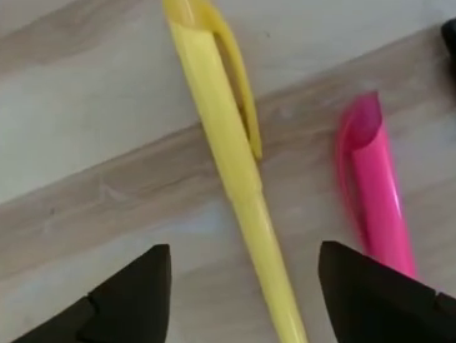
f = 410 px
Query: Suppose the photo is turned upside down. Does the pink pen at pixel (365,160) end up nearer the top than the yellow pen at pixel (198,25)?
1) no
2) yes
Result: 2
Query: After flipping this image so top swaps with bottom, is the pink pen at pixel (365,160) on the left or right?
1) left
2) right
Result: 2
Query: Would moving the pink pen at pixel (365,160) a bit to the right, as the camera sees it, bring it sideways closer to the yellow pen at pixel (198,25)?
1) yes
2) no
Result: 2
